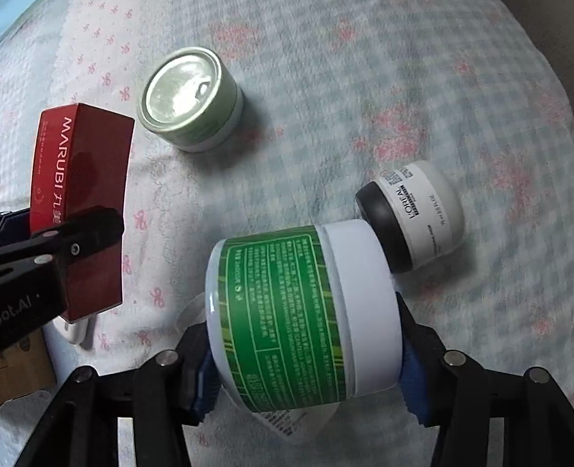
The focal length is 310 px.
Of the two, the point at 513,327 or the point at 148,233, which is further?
the point at 148,233

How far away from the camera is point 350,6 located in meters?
0.194

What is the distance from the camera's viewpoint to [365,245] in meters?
0.094

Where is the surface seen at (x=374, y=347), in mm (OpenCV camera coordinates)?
(25, 33, 82)

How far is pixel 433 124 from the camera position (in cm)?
17.7

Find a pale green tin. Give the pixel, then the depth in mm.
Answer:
(189, 105), 172 mm

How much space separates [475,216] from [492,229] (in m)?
0.015

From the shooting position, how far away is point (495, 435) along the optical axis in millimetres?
150

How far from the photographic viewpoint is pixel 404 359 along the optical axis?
0.281ft

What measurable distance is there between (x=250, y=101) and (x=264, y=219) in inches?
3.41

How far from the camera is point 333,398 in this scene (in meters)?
0.090

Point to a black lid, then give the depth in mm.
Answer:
(385, 226), 139 mm

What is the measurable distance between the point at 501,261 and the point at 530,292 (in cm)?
3.6

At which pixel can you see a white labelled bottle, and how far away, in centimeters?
(292, 420), 14.1 centimeters

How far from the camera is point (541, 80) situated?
16.7 cm

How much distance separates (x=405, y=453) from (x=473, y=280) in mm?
131

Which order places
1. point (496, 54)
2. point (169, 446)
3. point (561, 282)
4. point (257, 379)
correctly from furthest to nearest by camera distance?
point (496, 54) > point (561, 282) > point (257, 379) > point (169, 446)

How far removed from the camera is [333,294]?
0.277 feet

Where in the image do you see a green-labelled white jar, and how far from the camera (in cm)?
(298, 319), 8.3 cm

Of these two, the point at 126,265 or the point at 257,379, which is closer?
the point at 257,379

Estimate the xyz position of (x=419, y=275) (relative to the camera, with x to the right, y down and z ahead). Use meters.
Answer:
(0.081, 0.027, 0.174)
